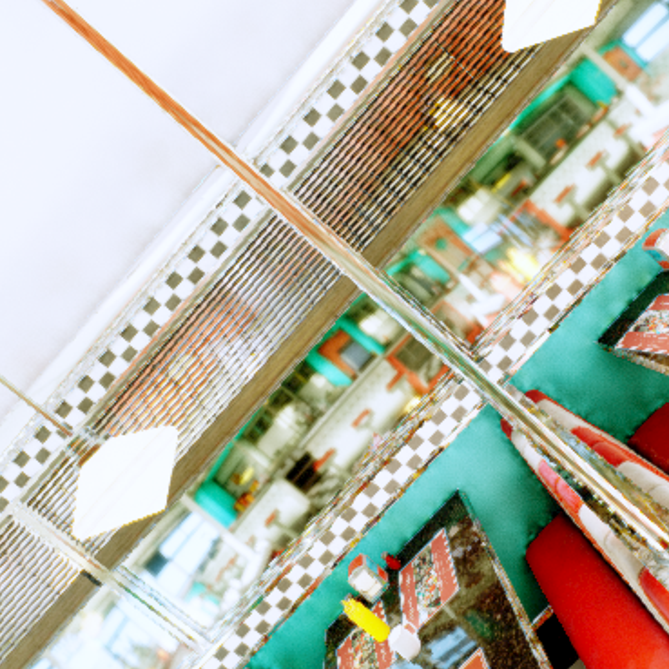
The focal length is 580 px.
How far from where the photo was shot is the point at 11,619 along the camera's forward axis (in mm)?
3026

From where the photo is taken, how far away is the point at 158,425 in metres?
2.94

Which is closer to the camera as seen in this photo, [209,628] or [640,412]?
[640,412]

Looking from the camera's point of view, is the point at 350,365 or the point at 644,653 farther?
the point at 350,365

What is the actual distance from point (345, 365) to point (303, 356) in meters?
0.22

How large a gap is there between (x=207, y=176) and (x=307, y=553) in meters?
1.90

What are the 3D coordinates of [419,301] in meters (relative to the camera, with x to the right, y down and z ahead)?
(0.42, -0.16, 2.82)

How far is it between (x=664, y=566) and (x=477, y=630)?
2.95ft

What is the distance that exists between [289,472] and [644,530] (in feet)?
6.35

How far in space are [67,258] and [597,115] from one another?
2516 millimetres

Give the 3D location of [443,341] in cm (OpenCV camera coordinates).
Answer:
(24, 2, 123)

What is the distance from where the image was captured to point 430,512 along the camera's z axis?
2933mm

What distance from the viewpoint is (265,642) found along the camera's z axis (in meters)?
3.03

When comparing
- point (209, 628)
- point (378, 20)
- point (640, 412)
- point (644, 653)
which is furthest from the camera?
point (209, 628)

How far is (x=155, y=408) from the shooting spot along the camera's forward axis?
2.93 meters

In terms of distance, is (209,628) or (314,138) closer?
(314,138)

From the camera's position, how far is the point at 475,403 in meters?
2.84

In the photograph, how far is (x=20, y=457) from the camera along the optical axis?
2.94 meters

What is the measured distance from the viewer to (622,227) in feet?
8.89

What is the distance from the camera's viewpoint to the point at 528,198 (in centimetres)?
274

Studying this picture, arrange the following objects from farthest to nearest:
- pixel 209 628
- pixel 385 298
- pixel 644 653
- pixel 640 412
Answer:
pixel 209 628 > pixel 640 412 > pixel 644 653 > pixel 385 298

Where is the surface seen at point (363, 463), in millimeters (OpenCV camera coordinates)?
(154, 652, 2943)

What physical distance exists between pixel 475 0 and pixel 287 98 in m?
1.00
